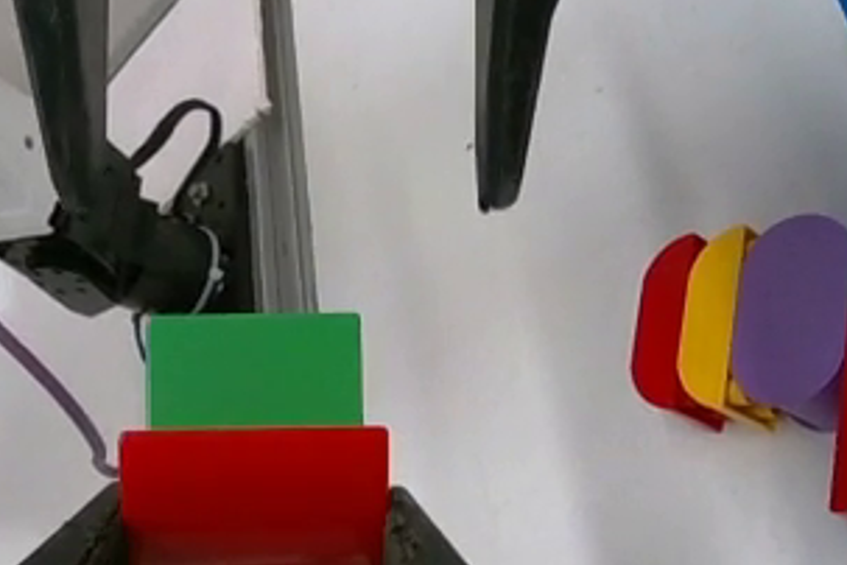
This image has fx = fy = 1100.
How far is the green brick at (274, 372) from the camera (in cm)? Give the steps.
True size ≈ 3.1 cm
Endpoints: (149, 372), (362, 372)
Size in the image = 362 - 149 = 213 px
Depth = focal length × true size / size in the image = 1100 × 3.1 / 213 = 16.0 cm
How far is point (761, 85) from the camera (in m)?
0.411
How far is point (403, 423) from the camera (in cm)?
51.7
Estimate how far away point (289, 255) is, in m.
0.636
